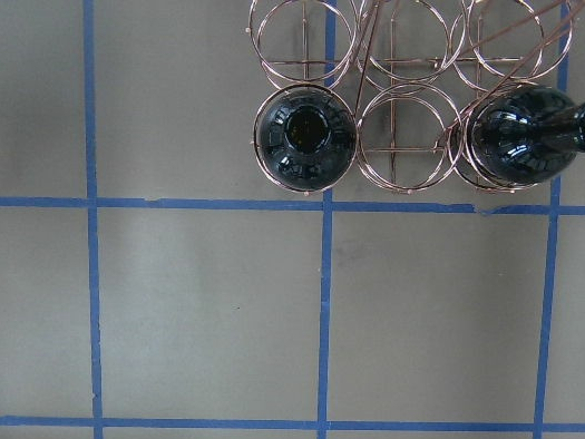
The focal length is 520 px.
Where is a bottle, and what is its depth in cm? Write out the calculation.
Pixel: (532, 130)
Edge pixels: (524, 87), (564, 167)
Size in the image = sqrt((564 - 524)^2 + (167 - 87)^2) = 89 px
Physical size ≈ 6.3 cm
Depth = focal length * physical size / size in the image = 520 * 6.3 / 89 = 36.8 cm
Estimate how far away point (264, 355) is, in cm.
55.4
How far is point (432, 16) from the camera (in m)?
0.513
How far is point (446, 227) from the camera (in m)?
0.539
